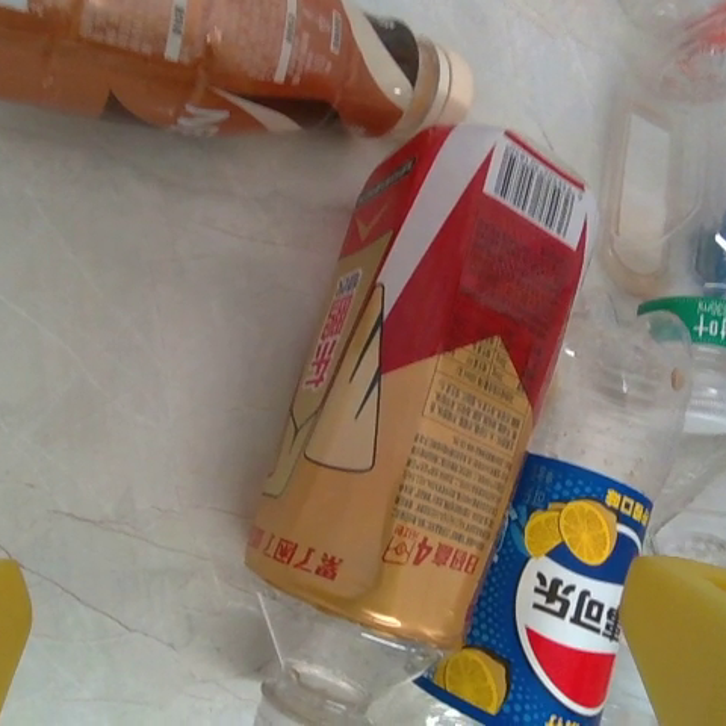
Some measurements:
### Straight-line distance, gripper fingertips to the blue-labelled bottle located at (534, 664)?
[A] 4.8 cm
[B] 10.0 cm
[B]

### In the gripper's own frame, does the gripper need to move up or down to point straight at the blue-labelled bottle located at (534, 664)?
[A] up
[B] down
[B]

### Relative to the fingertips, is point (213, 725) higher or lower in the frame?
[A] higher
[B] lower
[B]

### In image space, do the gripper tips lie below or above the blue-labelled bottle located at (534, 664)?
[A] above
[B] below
[A]

